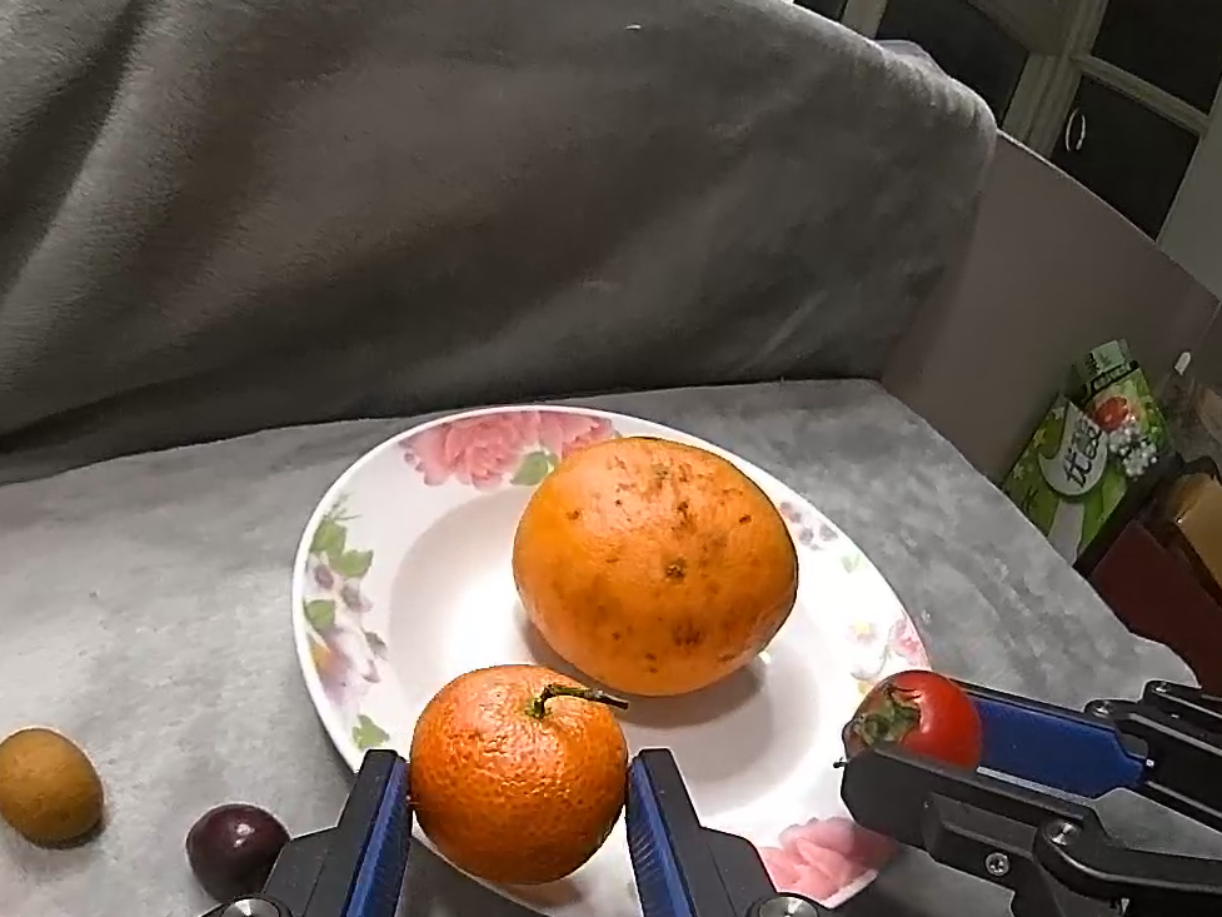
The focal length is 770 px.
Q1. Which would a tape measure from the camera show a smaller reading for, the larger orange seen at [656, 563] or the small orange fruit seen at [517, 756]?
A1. the small orange fruit

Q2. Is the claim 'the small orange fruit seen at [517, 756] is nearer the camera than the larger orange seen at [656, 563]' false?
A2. no

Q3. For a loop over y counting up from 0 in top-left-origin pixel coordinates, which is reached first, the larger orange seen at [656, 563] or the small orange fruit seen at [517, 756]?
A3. the larger orange

